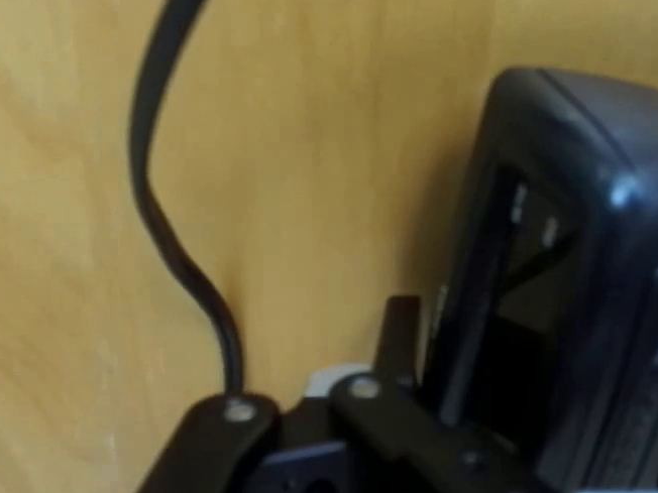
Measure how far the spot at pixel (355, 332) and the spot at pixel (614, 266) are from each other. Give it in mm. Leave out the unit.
87

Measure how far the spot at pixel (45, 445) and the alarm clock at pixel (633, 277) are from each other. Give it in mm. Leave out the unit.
169

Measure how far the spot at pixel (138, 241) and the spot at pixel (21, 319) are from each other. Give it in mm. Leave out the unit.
39

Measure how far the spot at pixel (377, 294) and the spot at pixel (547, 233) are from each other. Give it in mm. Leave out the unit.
67

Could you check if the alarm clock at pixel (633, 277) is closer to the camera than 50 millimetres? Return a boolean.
false

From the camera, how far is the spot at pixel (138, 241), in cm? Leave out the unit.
17.6

